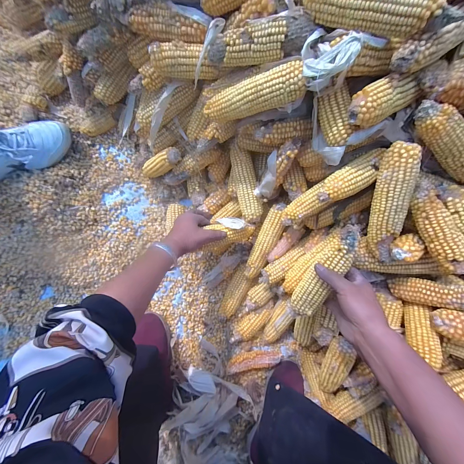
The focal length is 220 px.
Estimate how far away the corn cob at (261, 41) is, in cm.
33.8
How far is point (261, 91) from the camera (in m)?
0.336
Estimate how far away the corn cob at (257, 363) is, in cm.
58.5
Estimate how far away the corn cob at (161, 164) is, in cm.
54.8
